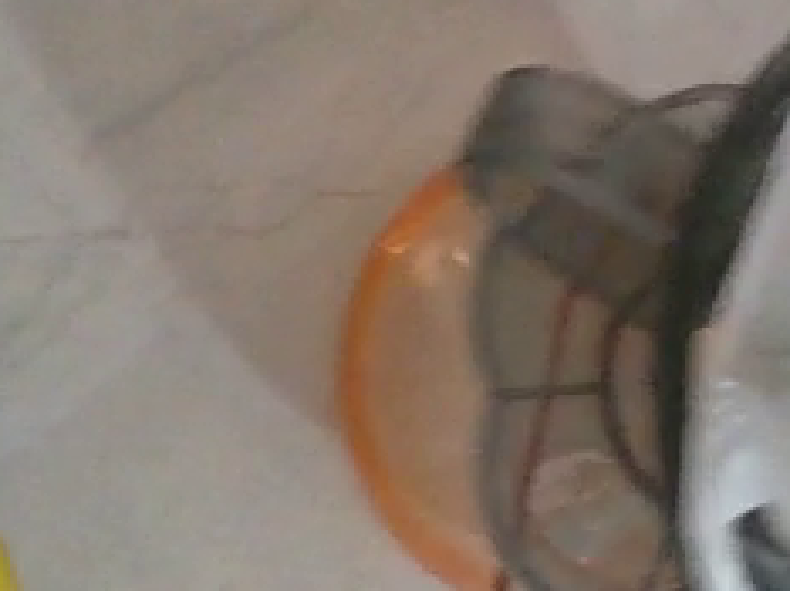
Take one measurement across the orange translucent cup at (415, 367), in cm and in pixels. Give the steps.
Physical size ~ 8.1 cm
Edges: (392, 215), (450, 586)
Apparent size = sqrt((450 - 392)**2 + (586 - 215)**2) = 376 px
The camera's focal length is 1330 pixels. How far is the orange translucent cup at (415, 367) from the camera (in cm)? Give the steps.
Distance = focal length * physical size / apparent size = 1330 * 8.1 / 376 = 28.7 cm
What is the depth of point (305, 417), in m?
0.281
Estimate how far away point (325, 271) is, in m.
0.287
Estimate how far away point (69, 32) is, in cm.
27.2
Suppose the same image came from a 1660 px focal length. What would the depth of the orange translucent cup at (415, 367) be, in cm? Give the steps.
Distance = focal length * physical size / apparent size = 1660 * 8.1 / 376 = 35.8 cm
